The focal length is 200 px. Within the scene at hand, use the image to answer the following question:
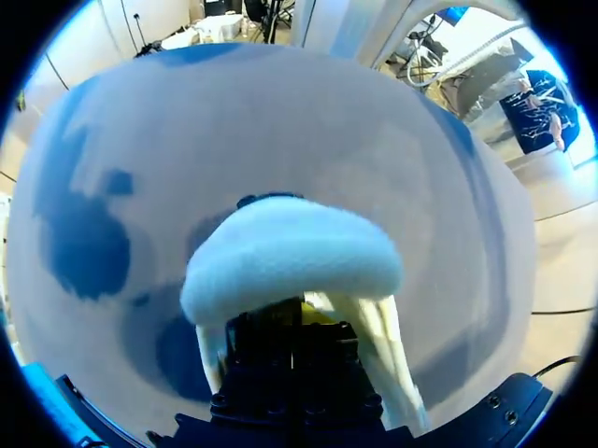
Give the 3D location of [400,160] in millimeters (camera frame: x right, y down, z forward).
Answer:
(108, -72, 179)

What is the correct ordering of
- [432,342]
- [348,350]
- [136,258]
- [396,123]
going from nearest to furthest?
[348,350], [136,258], [432,342], [396,123]

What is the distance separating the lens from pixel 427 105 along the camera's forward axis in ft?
0.715

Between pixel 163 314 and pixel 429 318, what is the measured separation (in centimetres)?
24.5

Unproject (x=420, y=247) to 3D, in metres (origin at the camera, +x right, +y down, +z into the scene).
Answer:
(0.120, 0.019, 0.165)

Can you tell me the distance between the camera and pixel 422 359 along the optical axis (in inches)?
5.75

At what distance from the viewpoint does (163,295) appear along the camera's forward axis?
4.74 inches

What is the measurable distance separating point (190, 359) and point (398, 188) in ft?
0.788

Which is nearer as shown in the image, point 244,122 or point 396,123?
point 244,122

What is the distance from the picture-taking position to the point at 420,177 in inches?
7.13

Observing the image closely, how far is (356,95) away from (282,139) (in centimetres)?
11.9

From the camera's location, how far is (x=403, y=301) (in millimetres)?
153

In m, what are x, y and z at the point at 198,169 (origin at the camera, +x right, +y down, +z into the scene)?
(-0.081, -0.048, 0.143)

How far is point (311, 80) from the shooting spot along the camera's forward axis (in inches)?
7.16

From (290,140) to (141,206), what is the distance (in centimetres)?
14.2

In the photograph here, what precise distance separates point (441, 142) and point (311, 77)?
19.6cm

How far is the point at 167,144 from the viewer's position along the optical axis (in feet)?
0.465

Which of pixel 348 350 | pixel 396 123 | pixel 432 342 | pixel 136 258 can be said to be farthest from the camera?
pixel 396 123

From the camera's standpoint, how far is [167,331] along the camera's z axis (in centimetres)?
11.5

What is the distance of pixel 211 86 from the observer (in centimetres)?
16.0

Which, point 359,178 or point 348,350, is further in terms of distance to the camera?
point 359,178

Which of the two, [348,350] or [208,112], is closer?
[348,350]

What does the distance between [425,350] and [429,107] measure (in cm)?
33.9
